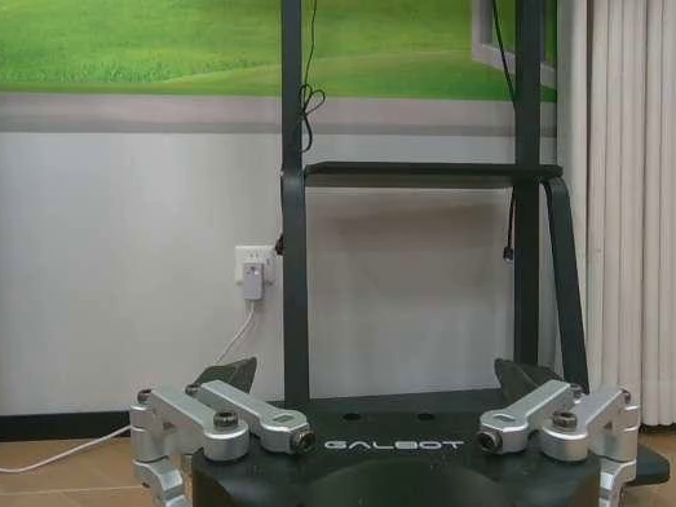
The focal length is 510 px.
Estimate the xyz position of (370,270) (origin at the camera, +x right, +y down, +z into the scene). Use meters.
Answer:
(0.076, 0.041, 1.187)

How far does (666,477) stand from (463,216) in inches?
25.53

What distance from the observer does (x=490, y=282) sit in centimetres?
121.6

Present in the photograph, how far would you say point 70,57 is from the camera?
110.5 centimetres

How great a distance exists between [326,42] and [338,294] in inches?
22.80

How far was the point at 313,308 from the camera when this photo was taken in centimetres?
118.2

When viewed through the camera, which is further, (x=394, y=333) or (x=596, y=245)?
(x=394, y=333)

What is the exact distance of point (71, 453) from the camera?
3.514 feet

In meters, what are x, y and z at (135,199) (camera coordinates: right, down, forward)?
(-0.452, -0.120, 1.135)

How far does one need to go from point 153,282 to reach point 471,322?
749mm

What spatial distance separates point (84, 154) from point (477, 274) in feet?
3.078

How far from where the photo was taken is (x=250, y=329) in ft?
3.843

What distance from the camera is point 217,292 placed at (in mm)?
1161

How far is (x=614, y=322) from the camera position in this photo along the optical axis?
1.090 m

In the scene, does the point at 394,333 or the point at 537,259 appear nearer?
the point at 537,259

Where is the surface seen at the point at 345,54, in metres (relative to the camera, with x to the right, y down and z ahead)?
(0.018, -0.455, 1.153)

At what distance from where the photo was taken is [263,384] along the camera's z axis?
46.36 inches

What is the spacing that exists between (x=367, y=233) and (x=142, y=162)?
52.9cm

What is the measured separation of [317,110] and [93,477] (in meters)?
0.886

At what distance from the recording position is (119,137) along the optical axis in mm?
1124
